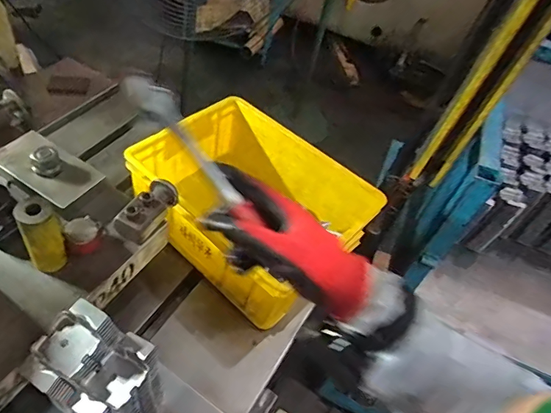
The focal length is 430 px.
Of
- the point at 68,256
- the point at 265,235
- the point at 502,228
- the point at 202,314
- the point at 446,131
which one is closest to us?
the point at 265,235

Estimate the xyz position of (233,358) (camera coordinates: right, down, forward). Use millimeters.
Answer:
(-63, 221, 607)

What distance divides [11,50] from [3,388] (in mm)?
765

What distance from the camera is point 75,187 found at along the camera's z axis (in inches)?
21.38

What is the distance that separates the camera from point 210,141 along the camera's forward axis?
2.667 feet

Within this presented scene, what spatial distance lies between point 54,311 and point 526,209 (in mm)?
1140

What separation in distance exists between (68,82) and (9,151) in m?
0.425

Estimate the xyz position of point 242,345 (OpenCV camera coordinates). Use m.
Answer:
(-0.052, 0.206, 0.620)

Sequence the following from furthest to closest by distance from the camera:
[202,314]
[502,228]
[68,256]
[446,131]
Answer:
[502,228]
[446,131]
[202,314]
[68,256]

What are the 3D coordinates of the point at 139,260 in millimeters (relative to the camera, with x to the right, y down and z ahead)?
(-184, 73, 549)

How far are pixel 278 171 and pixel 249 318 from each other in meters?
0.298

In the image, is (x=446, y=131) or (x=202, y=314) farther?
(x=446, y=131)

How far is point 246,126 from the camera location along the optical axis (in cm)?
82.6

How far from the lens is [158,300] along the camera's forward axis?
65.1 centimetres

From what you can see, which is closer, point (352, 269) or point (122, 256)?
point (352, 269)

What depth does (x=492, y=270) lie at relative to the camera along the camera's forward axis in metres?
1.223

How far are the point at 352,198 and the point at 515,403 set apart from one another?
1.352 ft

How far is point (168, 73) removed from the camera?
218.9 centimetres

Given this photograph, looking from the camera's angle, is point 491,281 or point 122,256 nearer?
point 122,256

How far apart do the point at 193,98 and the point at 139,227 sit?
1834mm

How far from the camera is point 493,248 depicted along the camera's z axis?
4.037ft

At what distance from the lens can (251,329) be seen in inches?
24.83

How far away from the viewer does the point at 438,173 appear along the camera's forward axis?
85.4cm
